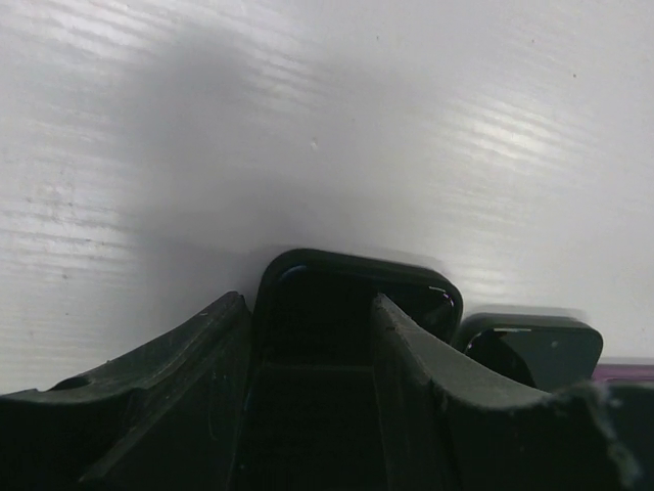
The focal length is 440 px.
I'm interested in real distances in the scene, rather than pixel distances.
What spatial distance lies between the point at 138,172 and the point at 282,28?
57 millimetres

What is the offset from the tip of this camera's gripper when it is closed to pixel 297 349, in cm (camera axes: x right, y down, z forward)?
(-0.3, 1.7, 0.2)

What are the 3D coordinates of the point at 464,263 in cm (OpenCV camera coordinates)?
(5.1, 0.7, 16.4)

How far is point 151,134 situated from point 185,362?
0.07 metres

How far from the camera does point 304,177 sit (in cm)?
13.7

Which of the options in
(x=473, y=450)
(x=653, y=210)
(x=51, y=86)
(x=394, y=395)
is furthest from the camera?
(x=653, y=210)

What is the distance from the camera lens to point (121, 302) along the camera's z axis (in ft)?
0.44

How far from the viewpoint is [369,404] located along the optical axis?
16.6 centimetres

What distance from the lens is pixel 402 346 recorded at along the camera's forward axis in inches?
3.73

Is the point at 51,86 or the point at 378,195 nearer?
the point at 51,86

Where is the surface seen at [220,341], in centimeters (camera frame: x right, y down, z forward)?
(-2.7, 2.4, 11.0)

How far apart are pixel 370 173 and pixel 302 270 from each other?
0.04 m

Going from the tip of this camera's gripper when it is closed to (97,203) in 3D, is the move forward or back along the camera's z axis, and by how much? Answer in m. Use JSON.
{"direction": "back", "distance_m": 0.025}

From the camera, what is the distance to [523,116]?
0.15 m

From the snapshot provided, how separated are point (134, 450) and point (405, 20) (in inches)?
4.99

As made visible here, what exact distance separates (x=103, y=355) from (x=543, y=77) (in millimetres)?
170

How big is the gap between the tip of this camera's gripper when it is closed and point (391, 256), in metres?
0.03

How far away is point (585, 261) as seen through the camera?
0.592 feet

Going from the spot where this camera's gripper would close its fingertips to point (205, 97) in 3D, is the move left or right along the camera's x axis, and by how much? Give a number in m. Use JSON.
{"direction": "left", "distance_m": 0.027}

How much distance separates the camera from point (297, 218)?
0.463ft

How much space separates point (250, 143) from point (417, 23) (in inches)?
2.38

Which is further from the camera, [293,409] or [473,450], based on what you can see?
[293,409]

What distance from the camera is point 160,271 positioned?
0.14 meters

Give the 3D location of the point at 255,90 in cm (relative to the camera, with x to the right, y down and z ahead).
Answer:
(-2.0, -4.4, 12.5)

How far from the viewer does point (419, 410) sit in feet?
0.23

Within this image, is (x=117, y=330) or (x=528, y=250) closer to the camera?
(x=117, y=330)

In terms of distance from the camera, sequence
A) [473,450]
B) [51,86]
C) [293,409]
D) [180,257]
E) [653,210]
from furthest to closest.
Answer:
[653,210], [293,409], [180,257], [51,86], [473,450]
